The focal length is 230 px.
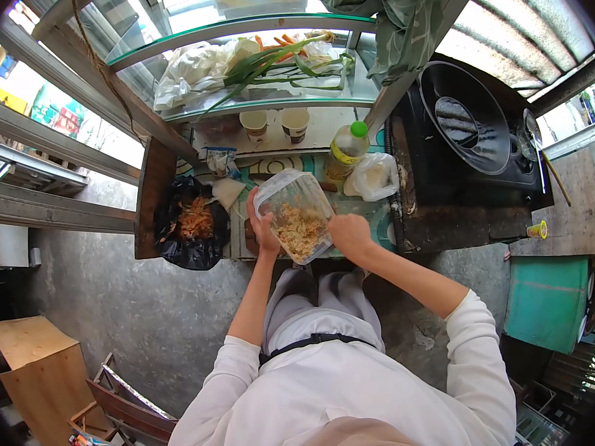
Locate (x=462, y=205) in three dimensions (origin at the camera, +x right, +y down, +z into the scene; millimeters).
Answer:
(576, -60, 644)

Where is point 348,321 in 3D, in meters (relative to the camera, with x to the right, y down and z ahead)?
(0.100, 0.191, 0.410)

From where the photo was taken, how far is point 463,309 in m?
0.263

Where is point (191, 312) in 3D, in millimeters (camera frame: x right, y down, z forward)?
(-748, 634, 1402)

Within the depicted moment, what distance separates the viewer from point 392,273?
1.132 feet

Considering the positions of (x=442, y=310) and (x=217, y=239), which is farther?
(x=217, y=239)

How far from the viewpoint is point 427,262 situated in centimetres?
139.0

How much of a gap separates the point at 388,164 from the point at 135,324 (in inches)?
81.14

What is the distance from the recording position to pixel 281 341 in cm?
39.8

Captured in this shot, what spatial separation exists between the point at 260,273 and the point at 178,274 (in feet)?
4.097

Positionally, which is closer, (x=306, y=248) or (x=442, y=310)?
(x=442, y=310)

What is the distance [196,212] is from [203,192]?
57 mm

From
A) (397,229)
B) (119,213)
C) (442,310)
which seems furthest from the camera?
(397,229)

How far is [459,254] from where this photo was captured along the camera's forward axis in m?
1.544

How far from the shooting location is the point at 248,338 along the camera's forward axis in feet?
1.227

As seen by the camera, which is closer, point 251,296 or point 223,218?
point 251,296

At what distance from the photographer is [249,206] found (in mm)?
451

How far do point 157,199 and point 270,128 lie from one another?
14.38 inches

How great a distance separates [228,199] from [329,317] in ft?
1.287

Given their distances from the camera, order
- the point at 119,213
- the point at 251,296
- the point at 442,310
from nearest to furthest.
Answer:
the point at 442,310 → the point at 251,296 → the point at 119,213

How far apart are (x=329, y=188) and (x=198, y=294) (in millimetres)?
1252

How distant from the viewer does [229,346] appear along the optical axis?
340 millimetres

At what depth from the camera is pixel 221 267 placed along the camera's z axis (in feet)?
4.670
